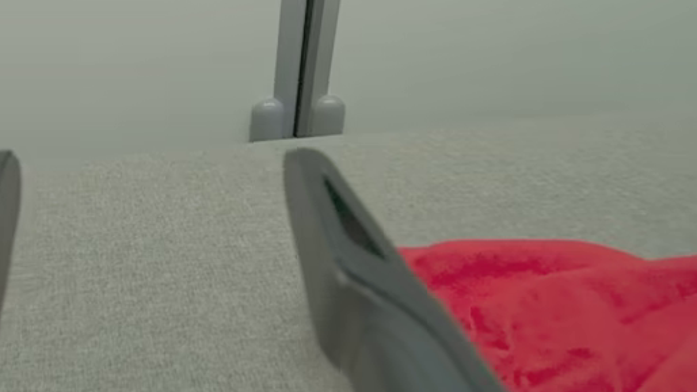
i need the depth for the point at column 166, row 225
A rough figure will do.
35 cm
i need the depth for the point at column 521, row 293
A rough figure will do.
28 cm
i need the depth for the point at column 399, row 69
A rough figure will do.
82 cm
